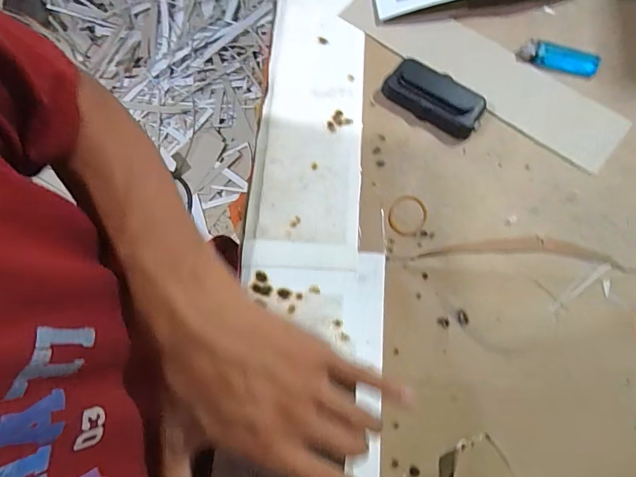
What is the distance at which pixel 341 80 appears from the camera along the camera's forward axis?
45.2 centimetres

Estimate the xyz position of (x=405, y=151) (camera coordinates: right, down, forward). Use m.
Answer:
(0.093, -0.092, 0.427)

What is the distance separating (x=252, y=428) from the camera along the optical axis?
0.23 meters

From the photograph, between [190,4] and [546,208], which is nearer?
[546,208]

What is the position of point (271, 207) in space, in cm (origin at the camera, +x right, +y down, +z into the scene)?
(-4.7, -3.1, 40.7)

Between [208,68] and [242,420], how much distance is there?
125.9 centimetres

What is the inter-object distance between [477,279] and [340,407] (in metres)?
0.20

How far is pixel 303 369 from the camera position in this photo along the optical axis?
0.822 feet

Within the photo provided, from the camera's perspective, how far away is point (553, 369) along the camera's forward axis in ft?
1.18

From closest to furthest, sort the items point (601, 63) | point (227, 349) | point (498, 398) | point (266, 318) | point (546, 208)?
1. point (227, 349)
2. point (266, 318)
3. point (498, 398)
4. point (546, 208)
5. point (601, 63)

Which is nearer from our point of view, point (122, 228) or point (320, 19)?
point (122, 228)

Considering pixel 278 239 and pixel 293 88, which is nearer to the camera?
pixel 278 239

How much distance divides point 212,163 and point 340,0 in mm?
821

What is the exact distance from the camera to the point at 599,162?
0.41 meters

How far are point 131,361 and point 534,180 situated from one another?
40.0 centimetres

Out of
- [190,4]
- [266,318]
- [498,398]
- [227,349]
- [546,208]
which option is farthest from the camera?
[190,4]

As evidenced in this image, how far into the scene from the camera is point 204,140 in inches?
49.00

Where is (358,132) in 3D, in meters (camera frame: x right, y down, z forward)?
(0.043, -0.113, 0.430)

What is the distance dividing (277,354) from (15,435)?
0.13 meters

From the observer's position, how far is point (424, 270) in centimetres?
38.8

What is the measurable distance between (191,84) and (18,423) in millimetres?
1275

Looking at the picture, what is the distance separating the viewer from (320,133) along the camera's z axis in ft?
1.42

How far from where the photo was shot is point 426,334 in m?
0.37
